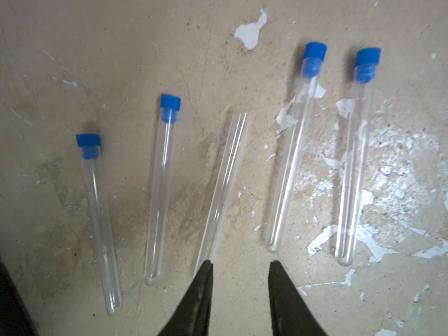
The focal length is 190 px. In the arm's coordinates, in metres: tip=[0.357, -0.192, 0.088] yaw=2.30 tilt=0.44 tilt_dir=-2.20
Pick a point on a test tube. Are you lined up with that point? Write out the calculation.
Test tube: pixel (302, 105)
Spot straight below the gripper: (249, 222)
Offset right in the picture ≈ 0.045 m
Offset up in the picture ≈ 0.095 m
Picture right, in the arm's axes = (cos(yaw), sin(yaw)) = (cos(2.30), sin(2.30)) = (-0.666, 0.746)
Picture up, in the arm's axes = (-sin(yaw), cos(yaw)) = (-0.746, -0.666)
Move = offset right × picture right + offset up × picture up = 0.045 × (-0.666, 0.746) + 0.095 × (-0.746, -0.666) = (-0.101, -0.030) m
Goal = tip + move = (0.357, -0.192) + (-0.101, -0.030) = (0.256, -0.222) m
Length of the move = √((-0.101)² + (-0.030)²) = 0.105 m
Lined up (within 0.02 m)? 0.105 ≥ 0.02, so no
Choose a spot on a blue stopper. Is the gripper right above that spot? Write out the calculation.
Blue stopper: pixel (88, 139)
Spot straight below the gripper: (249, 222)
Offset right in the picture ≈ -0.139 m
Offset up in the picture ≈ 0.071 m
Picture right, in the arm's axes = (cos(yaw), sin(yaw)) = (cos(2.30), sin(2.30)) = (-0.666, 0.746)
Picture up, in the arm's axes = (-sin(yaw), cos(yaw)) = (-0.746, -0.666)
Move = offset right × picture right + offset up × picture up = -0.139 × (-0.666, 0.746) + 0.071 × (-0.746, -0.666) = (0.040, -0.151) m
Goal = tip + move = (0.357, -0.192) + (0.040, -0.151) = (0.397, -0.343) m
Length of the move = √(0.040² + (-0.151)²) = 0.156 m
Lined up (within 0.02 m)? 0.156 ≥ 0.02, so no
